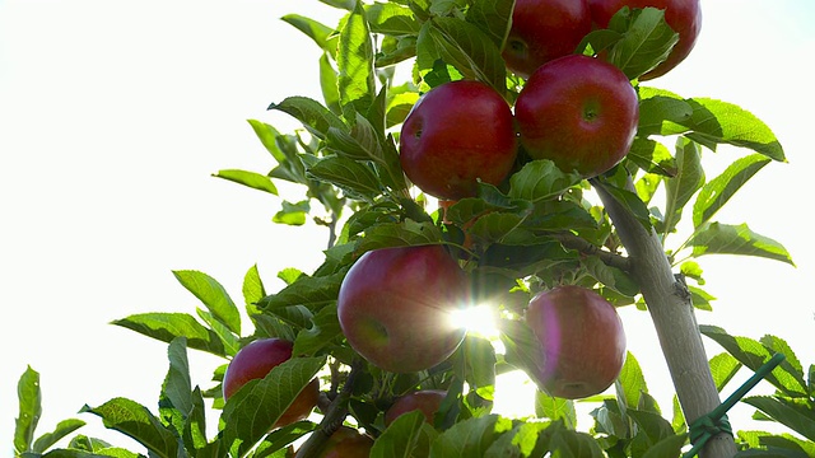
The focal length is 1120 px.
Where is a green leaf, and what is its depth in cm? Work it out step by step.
Position in the image: (175, 330)
Endpoints: (113, 321), (222, 342)
Size in the image = √((222 - 113)² + (342 - 321)²) = 111 px
Actual size ≈ 8.2 cm
Depth = focal length · actual size / size in the image = 1120 · 8.2 / 111 = 82.7 cm
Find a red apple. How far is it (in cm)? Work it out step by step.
Position in the image: (403, 307)
Endpoints: (358, 351), (451, 257)
Size in the image = √((451 - 358)² + (351 - 257)²) = 132 px
Actual size ≈ 7.4 cm
Depth = focal length · actual size / size in the image = 1120 · 7.4 / 132 = 62.8 cm
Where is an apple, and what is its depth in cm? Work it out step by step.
Position in the image: (578, 115)
Endpoints: (517, 98), (636, 130)
Size in the image = √((636 - 517)² + (130 - 98)²) = 123 px
Actual size ≈ 6.9 cm
Depth = focal length · actual size / size in the image = 1120 · 6.9 / 123 = 62.8 cm
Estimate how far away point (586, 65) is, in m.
0.639
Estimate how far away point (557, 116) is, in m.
0.628
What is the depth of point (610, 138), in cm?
63.1
